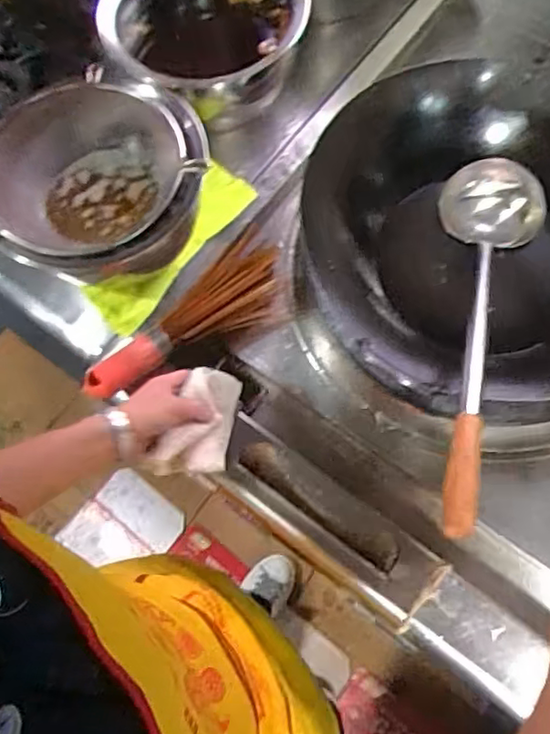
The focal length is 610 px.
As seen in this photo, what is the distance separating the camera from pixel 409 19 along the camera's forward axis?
3.250 feet

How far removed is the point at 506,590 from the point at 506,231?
449 millimetres

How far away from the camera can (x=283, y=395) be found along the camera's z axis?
0.849 m

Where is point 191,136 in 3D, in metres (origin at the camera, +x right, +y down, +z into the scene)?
(-0.105, -0.288, 0.750)

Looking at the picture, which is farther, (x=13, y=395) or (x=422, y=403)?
(x=13, y=395)

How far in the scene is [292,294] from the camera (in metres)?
0.875

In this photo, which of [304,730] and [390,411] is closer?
[304,730]

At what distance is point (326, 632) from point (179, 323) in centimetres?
90.0

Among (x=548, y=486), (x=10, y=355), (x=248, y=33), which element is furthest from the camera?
(x=10, y=355)

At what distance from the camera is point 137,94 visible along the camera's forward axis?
2.540 ft

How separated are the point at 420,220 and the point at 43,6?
0.759m

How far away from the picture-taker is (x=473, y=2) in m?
1.016

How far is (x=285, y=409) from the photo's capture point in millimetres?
848

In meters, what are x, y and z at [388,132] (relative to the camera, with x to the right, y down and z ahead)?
(0.136, -0.282, 0.718)

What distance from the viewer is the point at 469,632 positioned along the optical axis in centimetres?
68.0

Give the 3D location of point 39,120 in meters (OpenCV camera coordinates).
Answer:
(-0.307, -0.321, 0.787)

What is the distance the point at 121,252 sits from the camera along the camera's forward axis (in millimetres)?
736

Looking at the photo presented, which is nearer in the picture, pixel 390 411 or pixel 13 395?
pixel 390 411

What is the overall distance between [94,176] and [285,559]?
948mm

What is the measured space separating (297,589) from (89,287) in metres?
0.912

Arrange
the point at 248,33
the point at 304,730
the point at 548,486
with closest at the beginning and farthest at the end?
the point at 304,730, the point at 548,486, the point at 248,33

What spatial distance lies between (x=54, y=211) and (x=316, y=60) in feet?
1.640

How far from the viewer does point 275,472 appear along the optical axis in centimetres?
75.7
